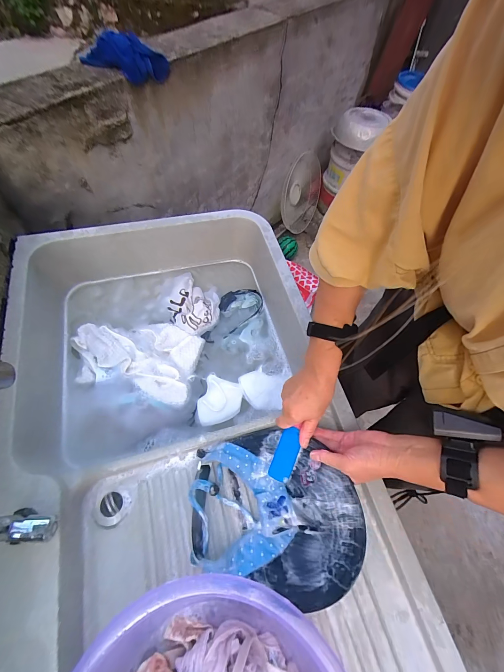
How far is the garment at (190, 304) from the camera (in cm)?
74.3
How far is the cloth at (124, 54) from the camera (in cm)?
73.0
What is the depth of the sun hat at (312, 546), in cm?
41.7
